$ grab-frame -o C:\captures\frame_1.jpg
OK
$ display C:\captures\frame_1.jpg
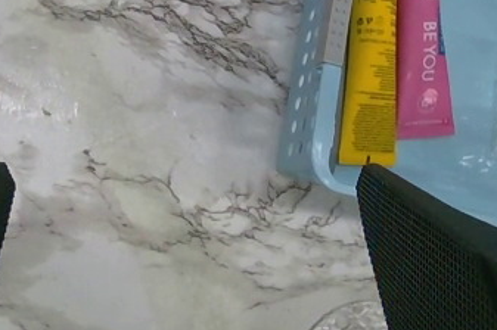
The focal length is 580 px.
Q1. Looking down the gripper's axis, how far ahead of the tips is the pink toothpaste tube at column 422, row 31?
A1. 20.7 cm

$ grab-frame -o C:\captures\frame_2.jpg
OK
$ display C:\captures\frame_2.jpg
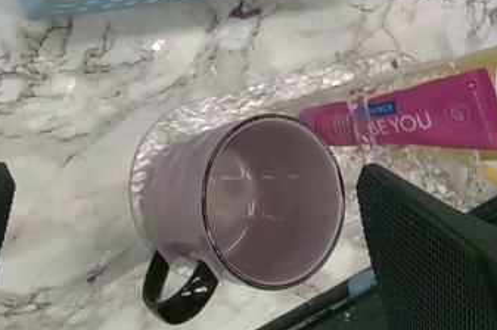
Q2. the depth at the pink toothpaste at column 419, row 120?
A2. 32.3 cm

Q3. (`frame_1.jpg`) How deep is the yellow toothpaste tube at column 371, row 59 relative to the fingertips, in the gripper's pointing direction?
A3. 18.4 cm

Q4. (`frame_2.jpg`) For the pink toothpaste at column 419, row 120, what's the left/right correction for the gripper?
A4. 12.4 cm to the right

